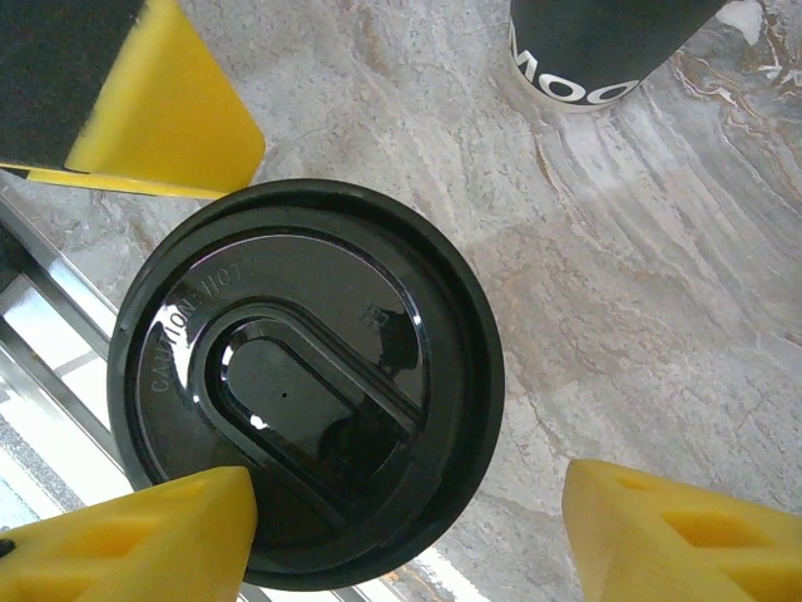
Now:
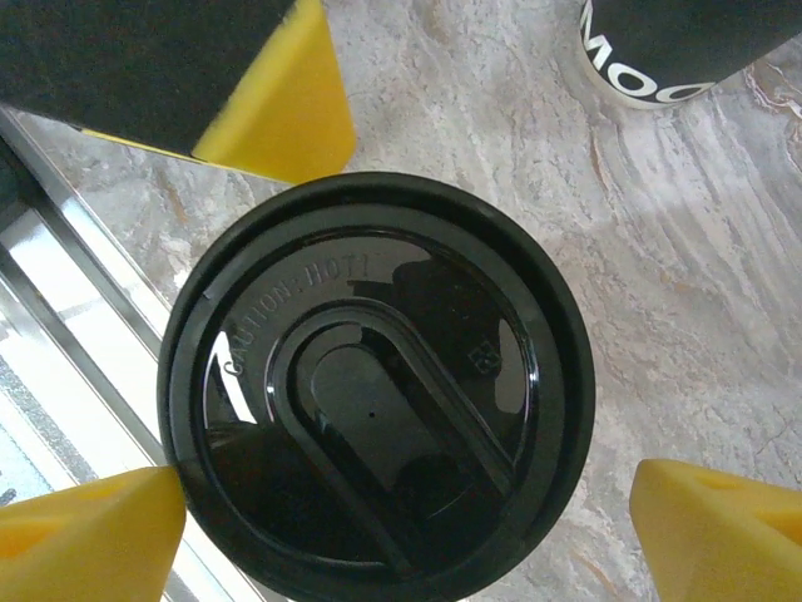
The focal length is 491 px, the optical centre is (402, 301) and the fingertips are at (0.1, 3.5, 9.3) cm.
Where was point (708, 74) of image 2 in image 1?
[630, 73]
